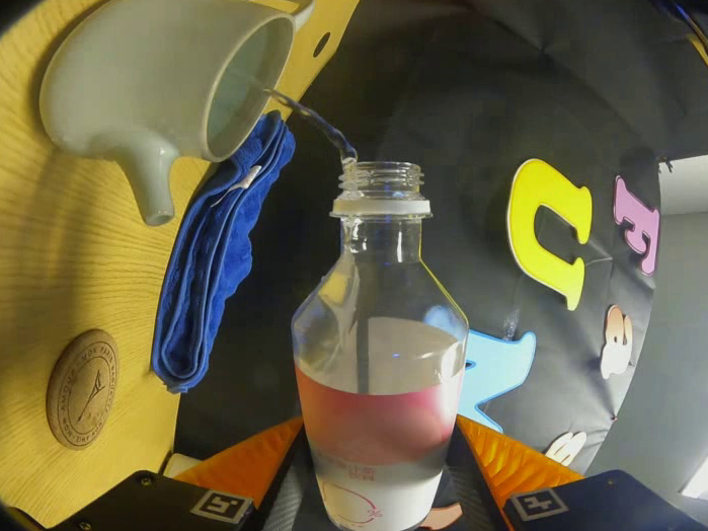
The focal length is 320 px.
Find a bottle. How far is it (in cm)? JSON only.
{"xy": [378, 327], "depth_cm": 9.0}
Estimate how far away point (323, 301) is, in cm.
9.9
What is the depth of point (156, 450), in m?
0.302
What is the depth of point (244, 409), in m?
0.445
